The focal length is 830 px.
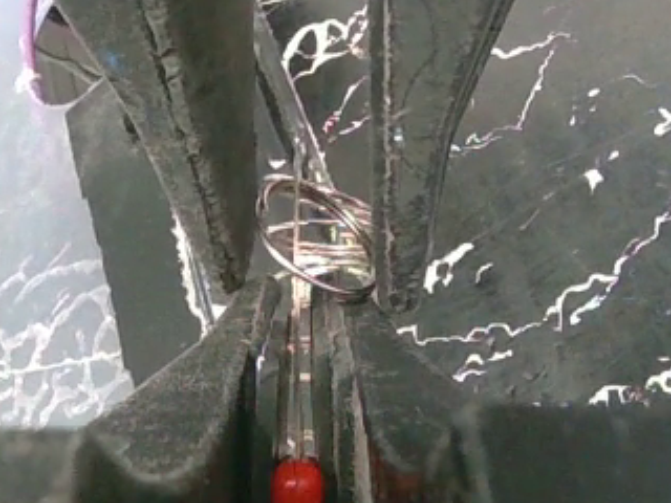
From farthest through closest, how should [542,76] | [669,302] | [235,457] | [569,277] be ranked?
[542,76] > [569,277] > [669,302] > [235,457]

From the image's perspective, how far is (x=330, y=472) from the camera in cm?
10.1

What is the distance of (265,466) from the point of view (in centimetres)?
9.6

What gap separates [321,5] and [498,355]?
19.3 cm

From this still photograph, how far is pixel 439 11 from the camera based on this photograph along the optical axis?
0.088 m

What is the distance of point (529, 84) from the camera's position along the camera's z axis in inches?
12.78

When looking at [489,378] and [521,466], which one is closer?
[521,466]

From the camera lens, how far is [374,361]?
0.328ft

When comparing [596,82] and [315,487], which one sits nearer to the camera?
[315,487]

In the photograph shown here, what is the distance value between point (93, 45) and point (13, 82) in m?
0.467

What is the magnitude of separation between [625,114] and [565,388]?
0.102 meters

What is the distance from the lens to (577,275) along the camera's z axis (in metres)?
0.297

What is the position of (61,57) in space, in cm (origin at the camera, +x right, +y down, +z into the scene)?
(-16.9, -12.0, 49.9)

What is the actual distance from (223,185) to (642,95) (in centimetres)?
22.6

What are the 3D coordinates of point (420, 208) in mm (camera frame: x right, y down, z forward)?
(11, -6, 111)

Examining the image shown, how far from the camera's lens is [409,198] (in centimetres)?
11.0

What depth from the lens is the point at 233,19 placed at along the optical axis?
121 millimetres

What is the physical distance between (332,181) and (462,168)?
0.062 m

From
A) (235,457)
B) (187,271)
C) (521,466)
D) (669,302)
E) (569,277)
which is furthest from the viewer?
(187,271)

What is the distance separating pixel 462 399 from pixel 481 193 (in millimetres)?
242

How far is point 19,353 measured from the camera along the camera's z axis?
1.474 feet

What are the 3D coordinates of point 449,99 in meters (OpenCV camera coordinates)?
(0.014, -0.018, 0.097)

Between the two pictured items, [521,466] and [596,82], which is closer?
[521,466]
